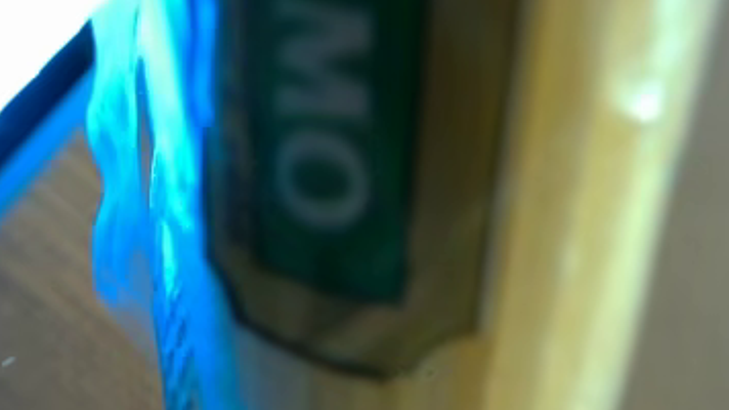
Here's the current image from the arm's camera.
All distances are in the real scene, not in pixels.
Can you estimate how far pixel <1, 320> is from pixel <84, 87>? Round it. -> ~10 cm
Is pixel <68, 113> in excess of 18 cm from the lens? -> No
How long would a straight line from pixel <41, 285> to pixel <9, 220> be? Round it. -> ~2 cm
